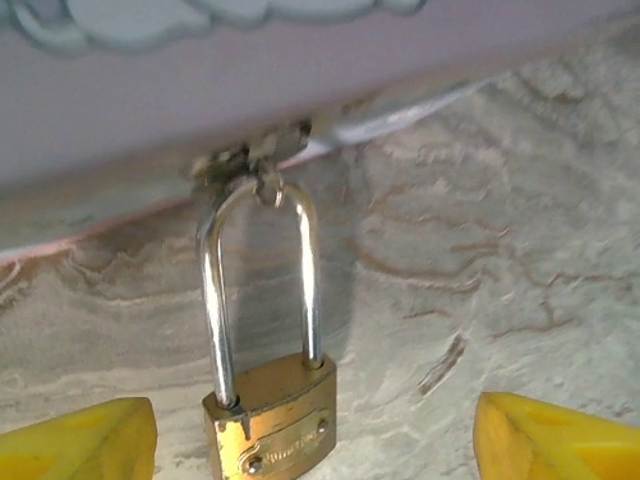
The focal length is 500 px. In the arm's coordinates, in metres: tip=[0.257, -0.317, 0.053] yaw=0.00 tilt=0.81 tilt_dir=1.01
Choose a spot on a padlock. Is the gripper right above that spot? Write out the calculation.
Padlock: pixel (271, 430)
Spot straight below the gripper: (284, 415)
Gap right in the picture ≈ -0.001 m
Gap up in the picture ≈ -0.003 m
Picture right, in the arm's axes = (cos(yaw), sin(yaw)) = (cos(0.00), sin(0.00)) = (1.000, 0.000)
Picture up, in the arm's axes = (-sin(yaw), cos(yaw)) = (0.000, 1.000)
Move = gap right · picture right + gap up · picture up = -0.001 · (1.000, 0.000) + (-0.003) · (0.000, 1.000) = (-0.001, -0.003) m
Goal = tip + move = (0.257, -0.317) + (-0.001, -0.003) = (0.256, -0.320) m
Length of the move = √((-0.001)² + (-0.003)²) = 0.003 m
Lined up (within 0.02 m)? 0.003 < 0.02, so yes
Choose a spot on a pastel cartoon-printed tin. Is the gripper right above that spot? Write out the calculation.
Pastel cartoon-printed tin: pixel (274, 55)
Spot straight below the gripper: (284, 415)
Gap right in the picture ≈ -0.028 m
Gap up in the picture ≈ 0.045 m
Picture right, in the arm's axes = (cos(yaw), sin(yaw)) = (cos(0.00), sin(0.00)) = (1.000, 0.000)
Picture up, in the arm's axes = (-sin(yaw), cos(yaw)) = (0.000, 1.000)
Move = gap right · picture right + gap up · picture up = -0.028 · (1.000, 0.000) + 0.045 · (0.000, 1.000) = (-0.028, 0.045) m
Goal = tip + move = (0.257, -0.317) + (-0.028, 0.045) = (0.229, -0.272) m
Length of the move = √((-0.028)² + 0.045²) = 0.053 m
Lined up (within 0.02 m)? 0.053 ≥ 0.02, so no
